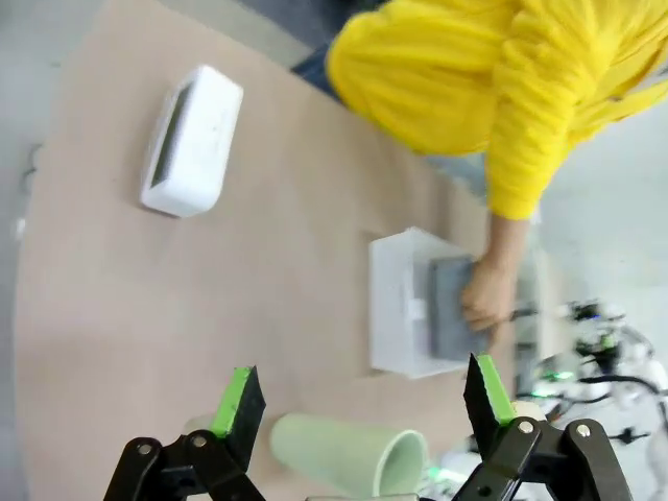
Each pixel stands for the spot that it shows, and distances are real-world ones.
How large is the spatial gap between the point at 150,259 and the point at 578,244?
3701 mm

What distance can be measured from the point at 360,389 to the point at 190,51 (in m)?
0.498

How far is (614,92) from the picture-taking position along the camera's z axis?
0.477 metres

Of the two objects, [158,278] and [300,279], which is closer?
[158,278]

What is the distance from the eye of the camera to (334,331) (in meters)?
0.500

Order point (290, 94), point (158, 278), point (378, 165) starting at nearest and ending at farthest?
point (158, 278) → point (290, 94) → point (378, 165)

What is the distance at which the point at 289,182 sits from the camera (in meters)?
0.463

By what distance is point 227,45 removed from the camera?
1.307ft

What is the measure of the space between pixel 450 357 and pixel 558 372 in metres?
2.146

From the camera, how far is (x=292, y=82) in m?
0.481

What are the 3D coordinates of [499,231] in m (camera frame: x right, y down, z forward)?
(0.245, -0.058, 0.545)

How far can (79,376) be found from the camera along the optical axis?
261 millimetres

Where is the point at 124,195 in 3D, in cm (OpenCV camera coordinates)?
(-19.9, -6.7, 30.5)

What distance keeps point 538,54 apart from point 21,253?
23.85 inches

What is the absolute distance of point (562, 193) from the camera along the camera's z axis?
3227 mm

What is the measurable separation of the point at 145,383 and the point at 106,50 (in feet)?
1.087

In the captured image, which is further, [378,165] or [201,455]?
[378,165]

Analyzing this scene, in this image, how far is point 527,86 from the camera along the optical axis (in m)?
0.412

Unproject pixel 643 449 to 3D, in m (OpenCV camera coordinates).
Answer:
(2.809, 1.675, 2.391)

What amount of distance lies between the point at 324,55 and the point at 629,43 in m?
0.550

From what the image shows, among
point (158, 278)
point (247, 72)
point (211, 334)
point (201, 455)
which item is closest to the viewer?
point (201, 455)

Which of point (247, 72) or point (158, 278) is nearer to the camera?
point (158, 278)

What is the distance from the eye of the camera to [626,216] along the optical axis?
273.6cm
